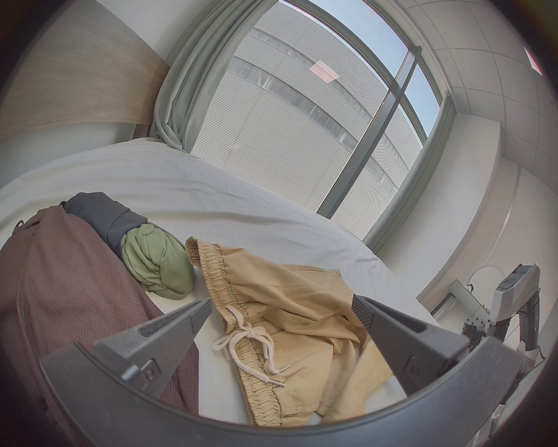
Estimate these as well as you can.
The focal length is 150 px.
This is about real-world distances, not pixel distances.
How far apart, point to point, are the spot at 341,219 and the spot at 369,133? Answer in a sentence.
It comes to 36.2 inches.

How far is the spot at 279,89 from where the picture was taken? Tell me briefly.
Around 34.5 inches.

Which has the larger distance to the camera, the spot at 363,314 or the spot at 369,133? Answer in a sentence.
The spot at 369,133 is the farther one.

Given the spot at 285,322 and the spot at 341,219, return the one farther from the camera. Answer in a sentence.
The spot at 341,219, it's more distant.

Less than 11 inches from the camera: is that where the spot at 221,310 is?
yes

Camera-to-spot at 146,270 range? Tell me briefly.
Roughly 6.1 inches from the viewpoint.

